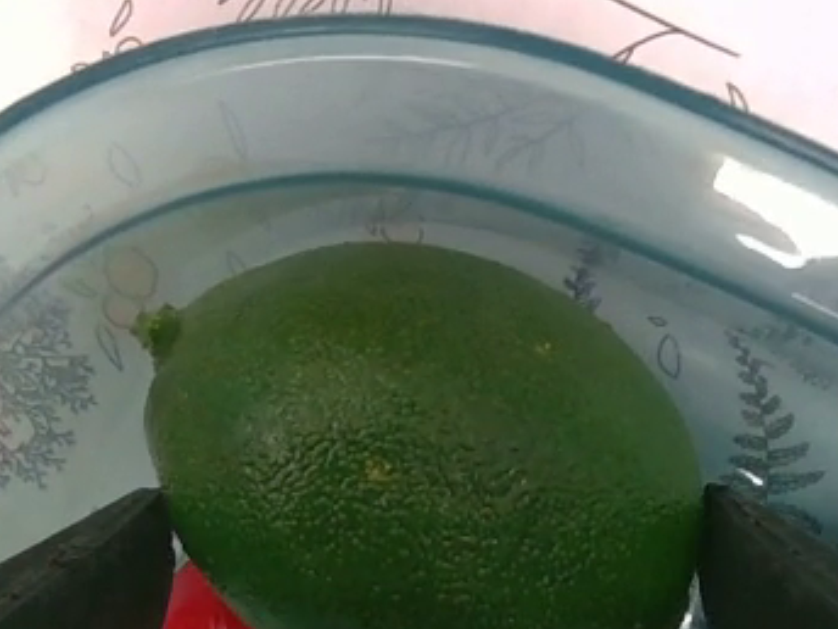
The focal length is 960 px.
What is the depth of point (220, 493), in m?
0.12
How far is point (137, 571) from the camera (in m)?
0.13
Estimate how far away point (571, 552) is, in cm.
12.2
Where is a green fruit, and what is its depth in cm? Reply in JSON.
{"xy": [427, 474], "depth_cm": 11.9}
